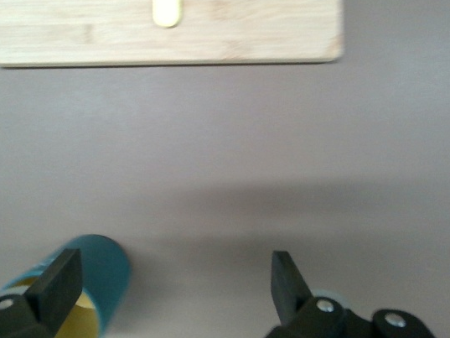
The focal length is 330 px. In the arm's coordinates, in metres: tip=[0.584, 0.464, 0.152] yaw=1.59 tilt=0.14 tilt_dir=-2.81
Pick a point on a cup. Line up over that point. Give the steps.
Cup: at (95, 281)
Where the gripper would land: (196, 202)
Error right in the image: about -0.077 m
Error up in the image: about -0.050 m
Image right, in the arm's axes = (cos(yaw), sin(yaw)) = (cos(1.59), sin(1.59)) = (-0.019, 1.000)
Image up, in the arm's axes = (-sin(yaw), cos(yaw)) = (-1.000, -0.019)
Move = error right * image right + error up * image up = -0.077 * (-0.019, 1.000) + (-0.050) * (-1.000, -0.019) = (0.051, -0.076) m
Goal = tip + move = (0.584, 0.464) + (0.051, -0.076) = (0.635, 0.388) m
Length of the move = sqrt(0.051^2 + (-0.076)^2) = 0.092 m
Lined up to begin with (within 0.02 m)? 0.092 >= 0.02, so no
